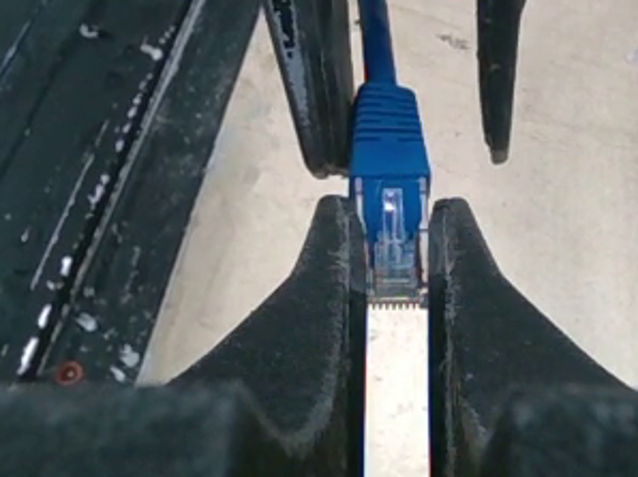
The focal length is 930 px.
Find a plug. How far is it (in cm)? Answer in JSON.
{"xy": [390, 167], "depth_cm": 15.3}
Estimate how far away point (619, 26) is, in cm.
44.1
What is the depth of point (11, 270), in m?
0.33
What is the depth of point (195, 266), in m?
0.34
